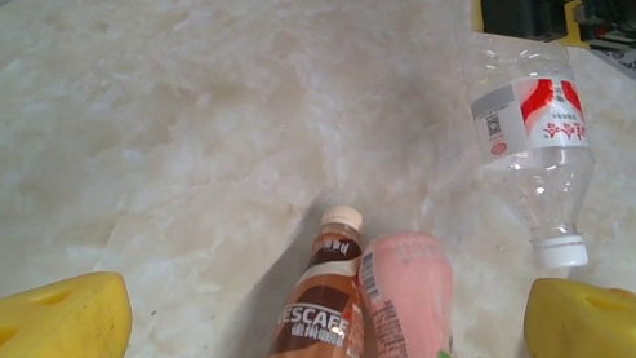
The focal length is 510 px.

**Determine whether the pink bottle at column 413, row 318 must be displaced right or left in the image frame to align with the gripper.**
left

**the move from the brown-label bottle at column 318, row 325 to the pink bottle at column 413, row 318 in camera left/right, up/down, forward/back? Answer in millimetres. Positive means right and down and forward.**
(59, -2, 3)

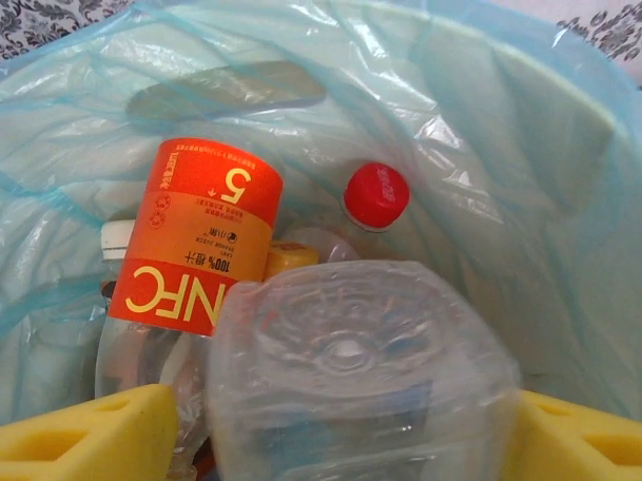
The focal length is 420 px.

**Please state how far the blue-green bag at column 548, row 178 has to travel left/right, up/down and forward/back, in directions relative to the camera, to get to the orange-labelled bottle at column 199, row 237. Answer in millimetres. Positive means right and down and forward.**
(-121, 19, 20)

